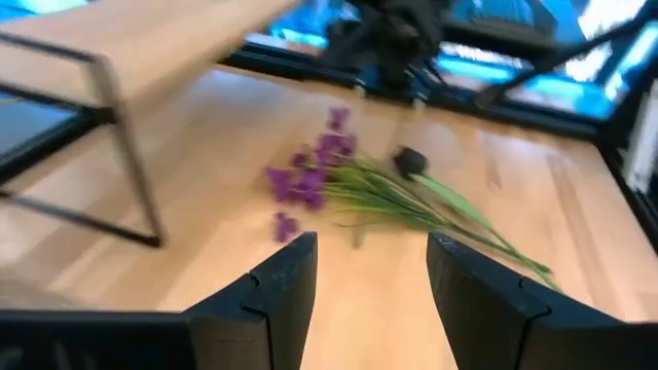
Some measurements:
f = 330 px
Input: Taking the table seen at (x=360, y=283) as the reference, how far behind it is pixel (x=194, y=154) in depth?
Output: 11.6 cm.
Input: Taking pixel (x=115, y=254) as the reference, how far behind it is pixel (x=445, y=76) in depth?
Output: 33.0 cm.
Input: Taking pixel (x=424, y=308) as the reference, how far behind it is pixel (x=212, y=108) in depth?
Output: 21.7 cm.
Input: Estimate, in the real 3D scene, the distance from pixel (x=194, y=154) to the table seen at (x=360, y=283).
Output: 26.8 cm.
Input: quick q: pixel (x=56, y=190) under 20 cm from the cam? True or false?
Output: False.
